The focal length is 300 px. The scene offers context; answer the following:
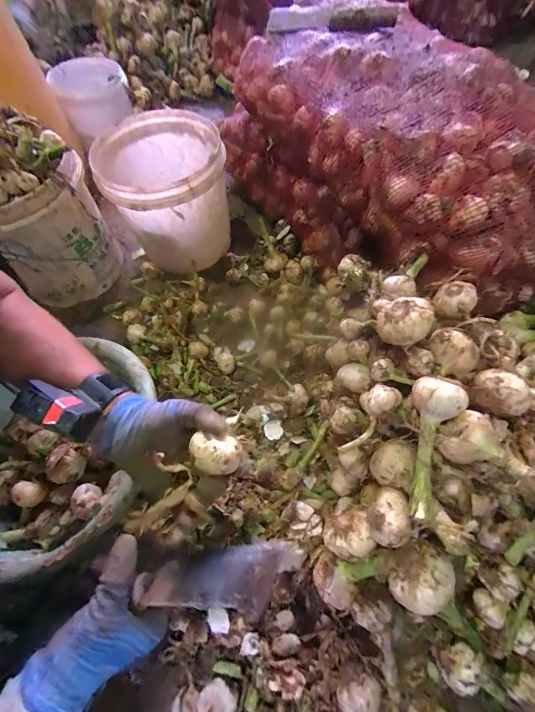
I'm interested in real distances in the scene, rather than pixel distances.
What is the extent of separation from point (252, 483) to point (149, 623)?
0.233 meters

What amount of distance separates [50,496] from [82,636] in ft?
0.984

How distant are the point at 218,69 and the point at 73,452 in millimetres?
1431

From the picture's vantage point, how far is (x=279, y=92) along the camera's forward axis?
1.767 feet

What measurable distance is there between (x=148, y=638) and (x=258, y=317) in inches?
19.81

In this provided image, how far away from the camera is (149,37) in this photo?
3.862 feet

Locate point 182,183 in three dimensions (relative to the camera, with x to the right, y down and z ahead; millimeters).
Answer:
(-148, -300, 523)

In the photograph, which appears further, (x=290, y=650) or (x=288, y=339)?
(x=288, y=339)

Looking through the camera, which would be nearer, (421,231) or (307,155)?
(421,231)

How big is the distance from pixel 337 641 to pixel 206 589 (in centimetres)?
28.1

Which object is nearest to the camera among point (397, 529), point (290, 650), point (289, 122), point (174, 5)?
point (397, 529)

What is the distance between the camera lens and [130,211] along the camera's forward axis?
1.874 ft

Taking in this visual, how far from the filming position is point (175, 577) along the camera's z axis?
261mm

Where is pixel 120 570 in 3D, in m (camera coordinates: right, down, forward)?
(-0.122, 0.179, 0.252)

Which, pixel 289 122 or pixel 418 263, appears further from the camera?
pixel 289 122

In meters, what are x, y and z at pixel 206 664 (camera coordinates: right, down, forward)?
(-0.081, 0.411, 0.402)

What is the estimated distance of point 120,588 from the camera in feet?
0.814

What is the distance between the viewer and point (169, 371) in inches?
23.47

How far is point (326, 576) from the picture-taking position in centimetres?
38.8

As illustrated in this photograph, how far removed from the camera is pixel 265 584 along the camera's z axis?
0.229 m

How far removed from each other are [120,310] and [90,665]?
0.600 m

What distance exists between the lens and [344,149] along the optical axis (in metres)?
0.461

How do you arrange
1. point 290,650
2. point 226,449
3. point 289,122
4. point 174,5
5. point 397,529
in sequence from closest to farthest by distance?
point 226,449
point 397,529
point 290,650
point 289,122
point 174,5
